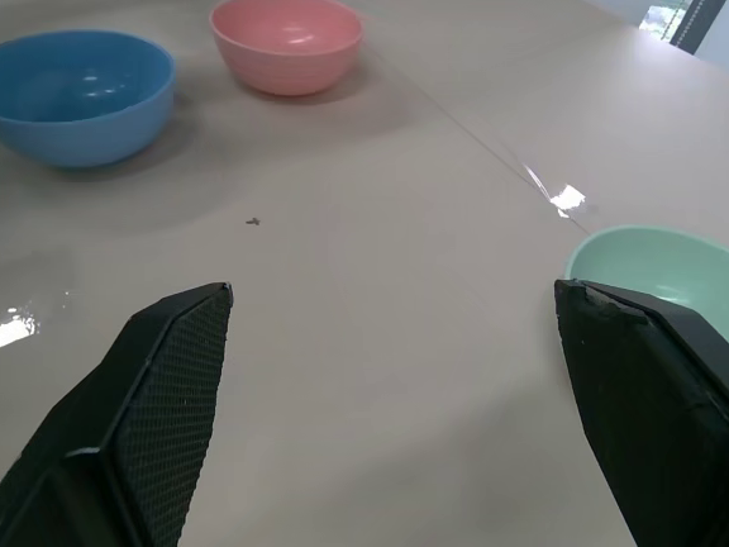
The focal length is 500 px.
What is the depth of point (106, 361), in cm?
6.8
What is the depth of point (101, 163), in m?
0.329
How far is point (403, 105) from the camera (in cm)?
46.0
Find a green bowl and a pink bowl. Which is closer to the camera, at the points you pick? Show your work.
Green bowl: at (665, 288), depth ~ 29.3 cm
Pink bowl: at (286, 41), depth ~ 48.2 cm
Comparison: 29.3 < 48.2
Closer to the camera: green bowl
